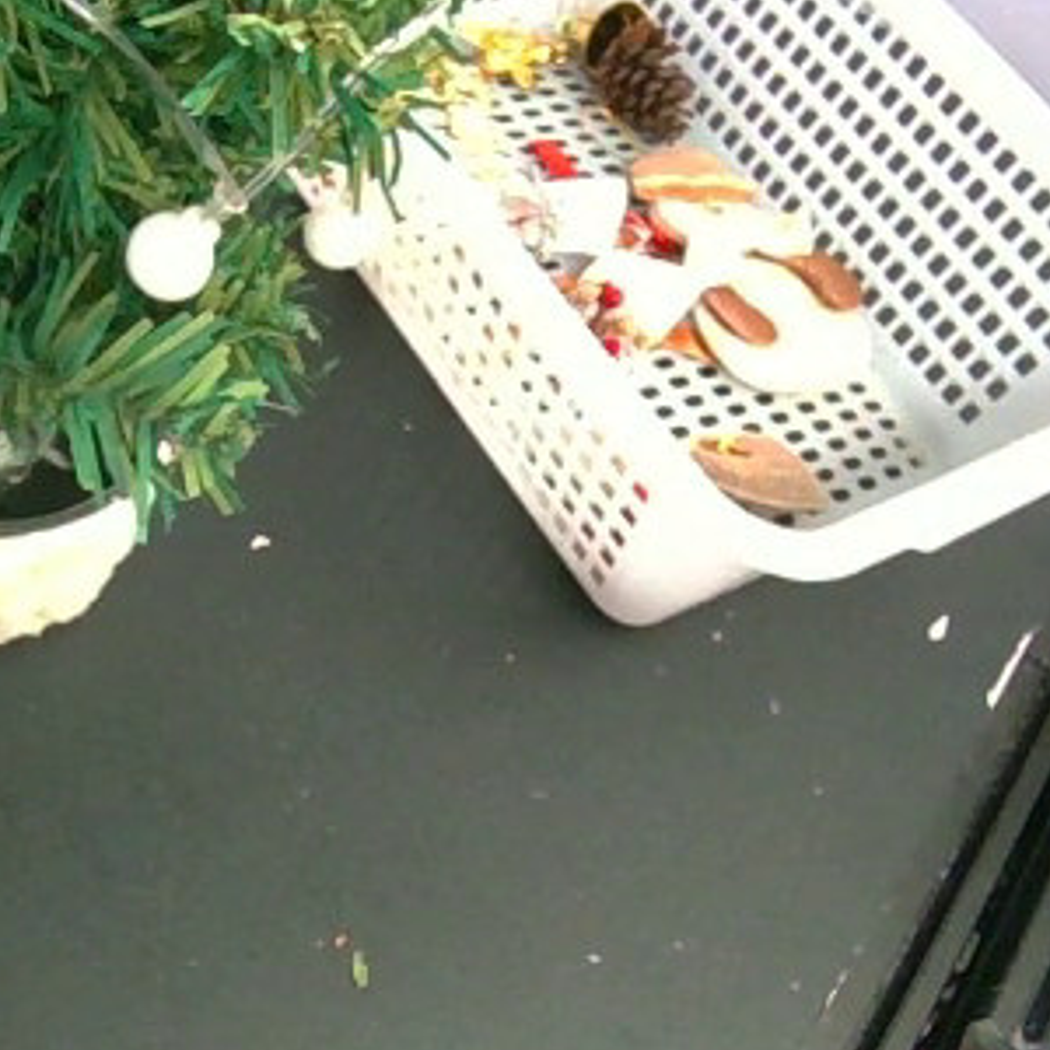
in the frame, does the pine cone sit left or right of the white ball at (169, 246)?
right
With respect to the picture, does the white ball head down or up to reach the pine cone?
up
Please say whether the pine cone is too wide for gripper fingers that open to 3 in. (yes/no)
no
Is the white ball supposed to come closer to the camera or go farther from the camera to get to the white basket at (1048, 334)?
farther
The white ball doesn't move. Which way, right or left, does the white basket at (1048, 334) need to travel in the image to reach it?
left
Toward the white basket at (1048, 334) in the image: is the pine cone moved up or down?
down
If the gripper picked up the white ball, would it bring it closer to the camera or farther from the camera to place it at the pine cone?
farther
